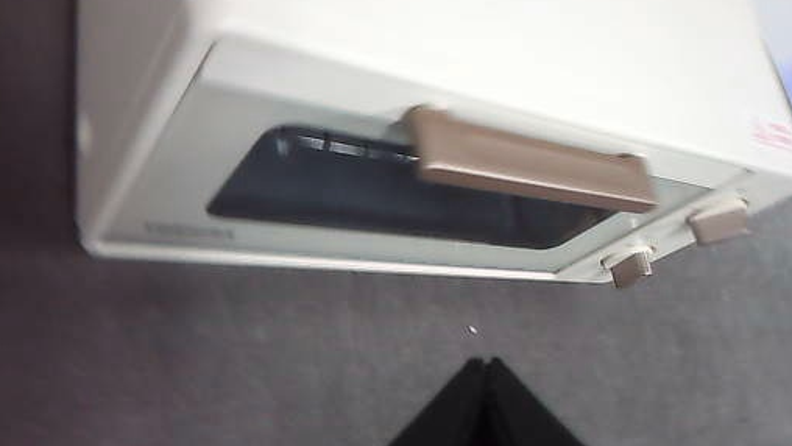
Tell me how much farther the gripper must advance to line up with the oven at (x=443, y=36). Give it in m. Tell me briefly. Something like 0.175 m.
Homework: in the wrist camera image, how far above or below the gripper axis is the oven at (x=443, y=36)? Give it in m. Tell me briefly. Should be 0.049 m up.
In the left-right direction, how far is the oven at (x=443, y=36) from the fingers? Give it in m. Tell me briefly. 0.017 m left, more or less.
